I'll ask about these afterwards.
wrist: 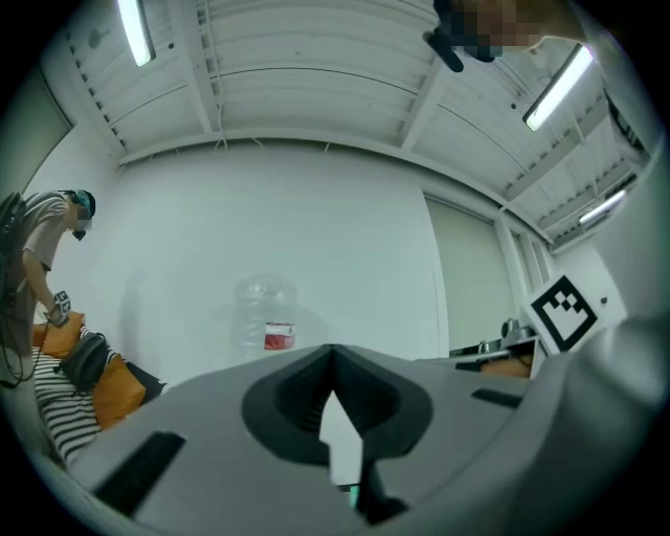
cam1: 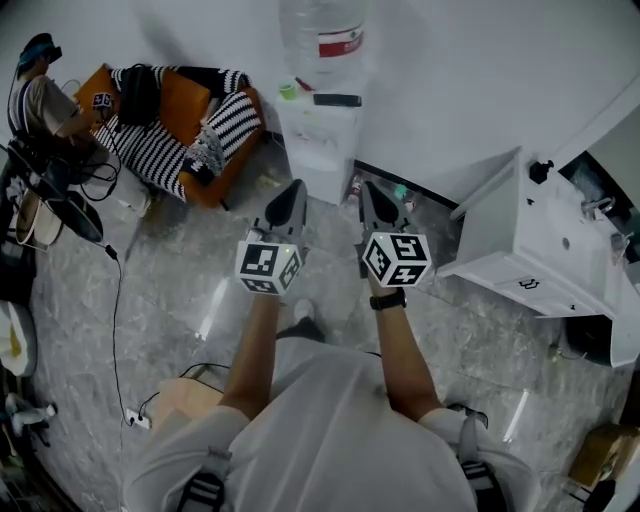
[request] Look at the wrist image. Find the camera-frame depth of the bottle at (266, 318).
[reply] 52.5 centimetres
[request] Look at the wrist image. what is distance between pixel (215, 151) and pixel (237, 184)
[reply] 74.1 centimetres
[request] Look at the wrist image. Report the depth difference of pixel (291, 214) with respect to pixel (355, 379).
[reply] 94.4 centimetres
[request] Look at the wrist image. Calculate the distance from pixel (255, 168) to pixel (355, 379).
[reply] 157.1 centimetres
